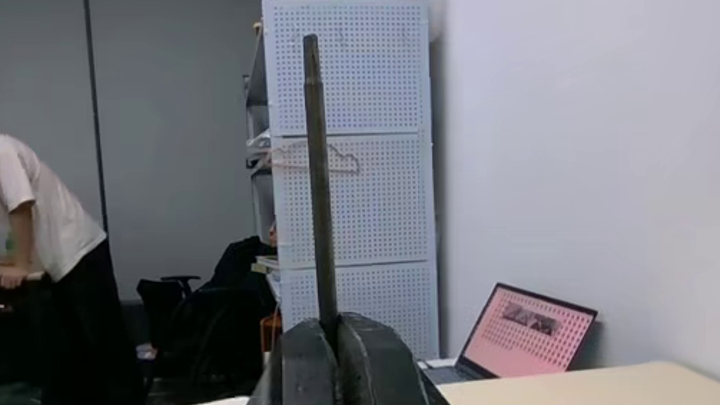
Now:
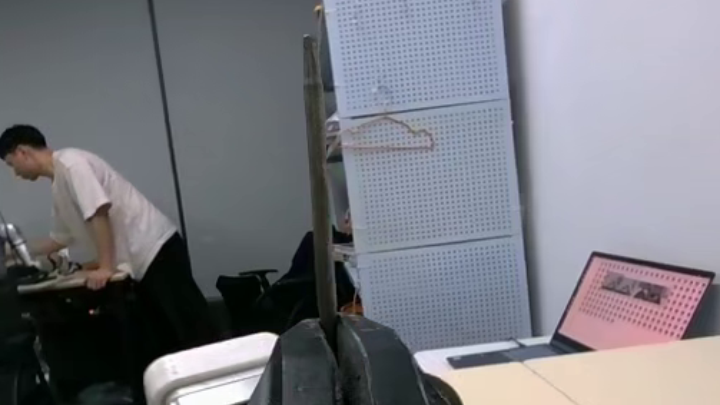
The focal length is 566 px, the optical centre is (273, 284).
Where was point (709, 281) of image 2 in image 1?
[592, 318]
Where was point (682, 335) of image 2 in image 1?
[567, 366]
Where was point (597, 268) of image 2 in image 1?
[500, 298]
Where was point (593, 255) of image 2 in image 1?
[497, 286]
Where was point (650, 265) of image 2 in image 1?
[545, 299]
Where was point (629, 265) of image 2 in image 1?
[527, 298]
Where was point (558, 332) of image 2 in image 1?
[463, 356]
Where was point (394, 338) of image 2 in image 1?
on the gripper
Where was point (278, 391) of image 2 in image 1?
on the gripper
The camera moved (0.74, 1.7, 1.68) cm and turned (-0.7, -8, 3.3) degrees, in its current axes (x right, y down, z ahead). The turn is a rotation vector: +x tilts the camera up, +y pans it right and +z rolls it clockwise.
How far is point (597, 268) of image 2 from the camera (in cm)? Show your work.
In image 1: (500, 298)
Lens distortion: small
With the camera's turn undone = (500, 298) rotated by (0.7, 8, -3.3) degrees = (598, 275)
Disparity in y = 275 - 268 = 7 px, too small to triangulate
Depth by eye ≈ 117.8 cm
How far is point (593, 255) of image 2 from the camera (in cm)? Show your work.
In image 1: (497, 286)
Lens distortion: small
With the camera's turn undone = (497, 286) rotated by (0.7, 8, -3.3) degrees = (594, 263)
Disparity in y = 263 - 255 = 8 px, too small to triangulate
Depth by eye ≈ 121.2 cm
